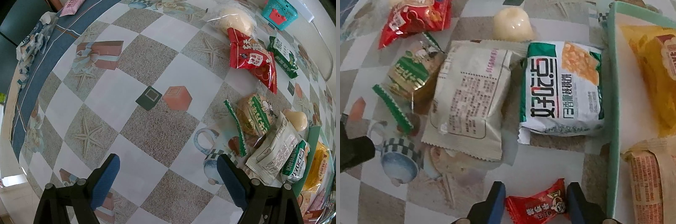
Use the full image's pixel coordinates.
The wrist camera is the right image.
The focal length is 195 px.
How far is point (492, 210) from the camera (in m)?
0.09
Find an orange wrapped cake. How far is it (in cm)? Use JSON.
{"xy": [666, 191], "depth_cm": 9.1}
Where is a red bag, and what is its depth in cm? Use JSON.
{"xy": [416, 17], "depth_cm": 13.0}
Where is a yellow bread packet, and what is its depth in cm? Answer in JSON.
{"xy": [672, 79], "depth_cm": 10.2}
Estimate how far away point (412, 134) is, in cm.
13.8
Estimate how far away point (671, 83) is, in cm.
10.4
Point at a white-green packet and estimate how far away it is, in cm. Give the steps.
Position in the image: (562, 89)
Opposite edges: (521, 86), (601, 90)
Apparent span = √((601 − 521)² + (90 − 86)²) = 80 px
Physical span ≈ 5.1 cm
Depth = focal length × physical span ÷ apparent span = 195 × 5.1 ÷ 80 = 12.4 cm
